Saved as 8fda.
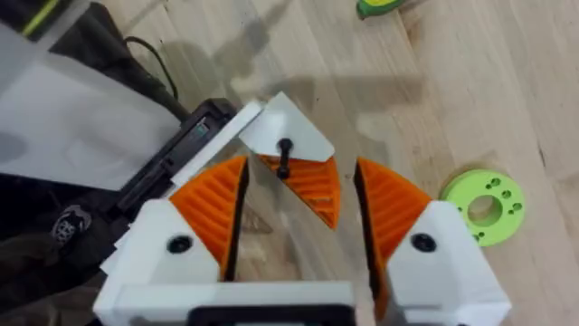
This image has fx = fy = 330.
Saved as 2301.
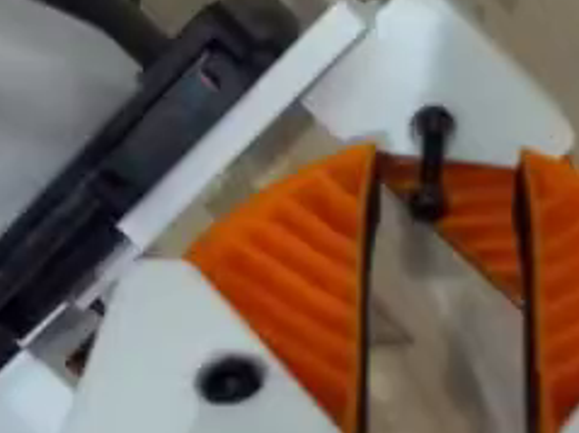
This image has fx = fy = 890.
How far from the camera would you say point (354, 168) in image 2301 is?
7.0 in

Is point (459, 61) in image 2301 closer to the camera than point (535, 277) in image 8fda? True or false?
true

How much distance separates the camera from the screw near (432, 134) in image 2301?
7.6 in

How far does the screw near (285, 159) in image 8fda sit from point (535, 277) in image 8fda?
15.4 in

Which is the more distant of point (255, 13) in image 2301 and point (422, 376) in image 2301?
point (422, 376) in image 2301

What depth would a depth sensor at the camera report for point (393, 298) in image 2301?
15.8 in

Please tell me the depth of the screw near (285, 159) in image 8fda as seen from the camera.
8.0 in

